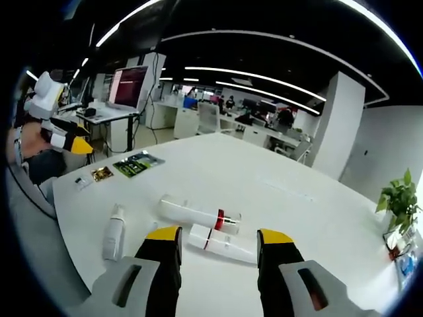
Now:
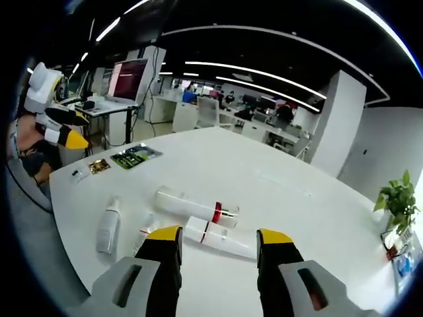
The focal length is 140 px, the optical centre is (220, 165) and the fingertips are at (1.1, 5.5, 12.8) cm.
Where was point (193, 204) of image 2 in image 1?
[196, 212]
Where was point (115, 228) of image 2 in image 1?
[120, 236]
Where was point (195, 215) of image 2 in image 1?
[199, 223]
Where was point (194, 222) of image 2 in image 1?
[197, 229]
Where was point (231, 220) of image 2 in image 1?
[234, 226]
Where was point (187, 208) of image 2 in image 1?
[190, 216]
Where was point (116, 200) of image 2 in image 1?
[120, 208]
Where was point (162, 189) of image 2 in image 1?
[166, 198]
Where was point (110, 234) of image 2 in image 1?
[115, 242]
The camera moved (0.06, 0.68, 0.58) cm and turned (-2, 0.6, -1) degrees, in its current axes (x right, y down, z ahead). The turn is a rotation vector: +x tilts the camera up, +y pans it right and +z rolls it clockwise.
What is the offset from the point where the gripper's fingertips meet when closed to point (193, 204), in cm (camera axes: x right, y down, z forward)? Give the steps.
Match in image 1: (196, 212)
Lens distortion: small
With the camera's turn undone = (196, 212) rotated by (2, -0.6, 1) degrees = (194, 206)
Disparity in y = 206 - 204 = 2 px, too small to triangulate
Depth ≈ 24.5 cm
Right of the camera ≈ -4.9 cm
Down from the camera ≈ 7.1 cm
Offset = (right, down, depth) - fingertips = (-4.9, 7.1, 24.5) - (1.1, 5.5, 12.8) = (-6.0, 1.6, 11.7) cm
Between the fingers? no
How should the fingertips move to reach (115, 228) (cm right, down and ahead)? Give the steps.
Match in image 1: (120, 236)
Lens distortion: too large to triangulate
Depth ≈ 15.6 cm
Right of the camera ≈ -16.4 cm
Down from the camera ≈ 10.0 cm
Offset = (right, down, depth) - fingertips = (-16.4, 10.0, 15.6) - (1.1, 5.5, 12.8) = (-17.5, 4.5, 2.8) cm
Between the fingers? no
